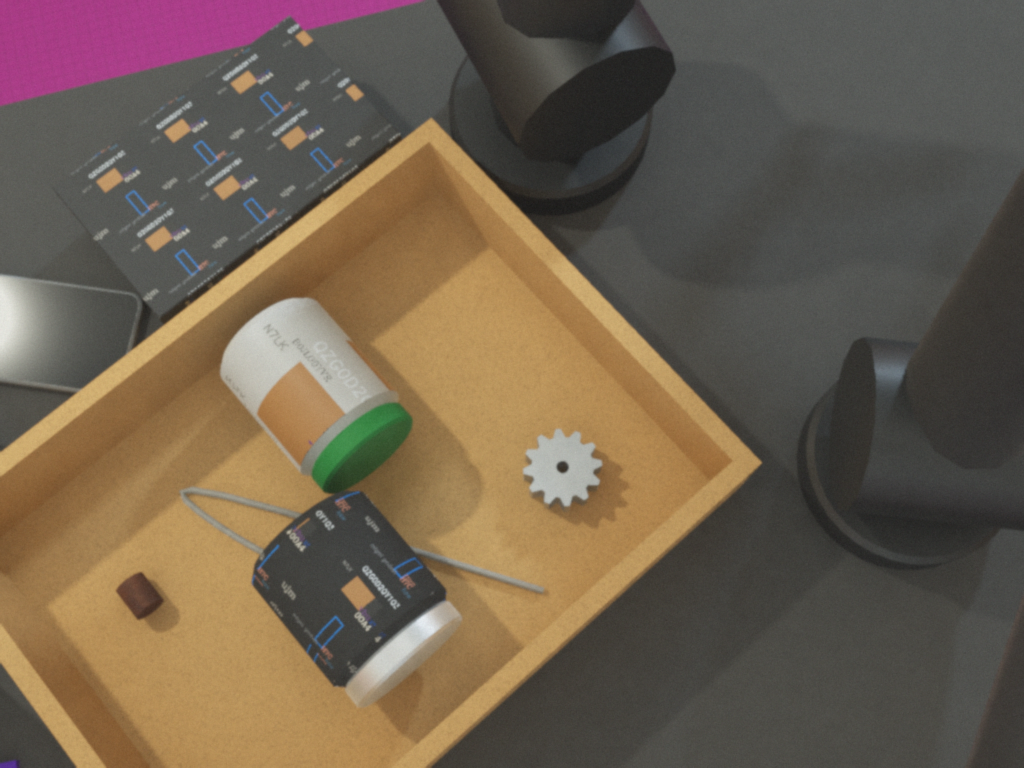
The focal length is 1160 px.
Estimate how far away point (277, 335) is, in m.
0.698
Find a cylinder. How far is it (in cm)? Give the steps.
Location: (139, 595)
Edges: (127, 579), (152, 612)
Span in pixels = √((152 - 127)² + (612 - 579)²) = 41 px
True span ≈ 2.5 cm
Distance from the camera = focal length × true span / span in pixels = 1160 × 2.5 / 41 = 70.7 cm
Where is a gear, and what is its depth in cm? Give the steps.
Location: (568, 460)
Edges: (557, 503), (566, 437)
Span in pixels = √((566 - 557)² + (503 - 437)²) = 67 px
True span ≈ 4.2 cm
Distance from the camera = focal length × true span / span in pixels = 1160 × 4.2 / 67 = 72.7 cm
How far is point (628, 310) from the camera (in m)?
0.784
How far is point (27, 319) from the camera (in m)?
0.779
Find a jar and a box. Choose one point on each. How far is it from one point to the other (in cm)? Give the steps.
Jar: pixel (354, 595), depth ≈ 64.2 cm
Box: pixel (226, 167), depth ≈ 74.6 cm
Gap in the image plane ≈ 27.3 cm
Depth gap = 74.6 - 64.2 = 10.4 cm
Distance = √(gap in the image plane² + depth gap²) = √(27.3² + 10.4²) = 29.2 cm
